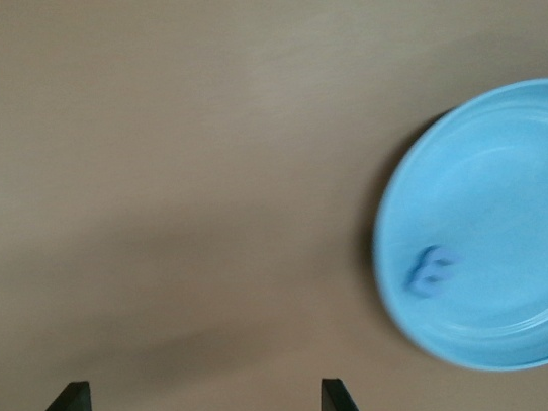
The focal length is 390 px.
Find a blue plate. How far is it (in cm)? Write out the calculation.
Position in the image: (464, 237)
Edge pixels: (463, 104), (463, 365)
Size in the image = 365 - 104 = 261 px
Actual size ≈ 17.9 cm
Depth = focal length × actual size / size in the image = 390 × 17.9 / 261 = 26.7 cm
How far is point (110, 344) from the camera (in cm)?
29.5
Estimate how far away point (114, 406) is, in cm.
30.7
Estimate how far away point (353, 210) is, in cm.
27.4
